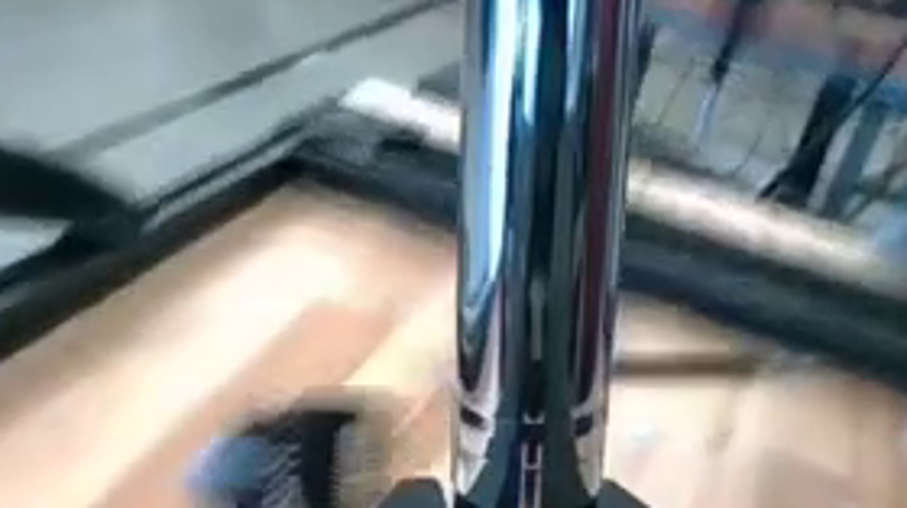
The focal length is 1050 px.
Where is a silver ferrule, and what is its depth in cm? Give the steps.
Location: (552, 69)
Edge pixels: (462, 208), (624, 213)
Size in pixels = sqrt((624 - 462)^2 + (213 - 208)^2) = 162 px
Real size: about 1.2 cm
Distance from the camera = focal length * real size / size in pixels = 1050 * 1.2 / 162 = 7.8 cm
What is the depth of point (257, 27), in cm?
376.6
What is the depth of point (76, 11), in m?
3.536
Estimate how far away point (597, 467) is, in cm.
8.6
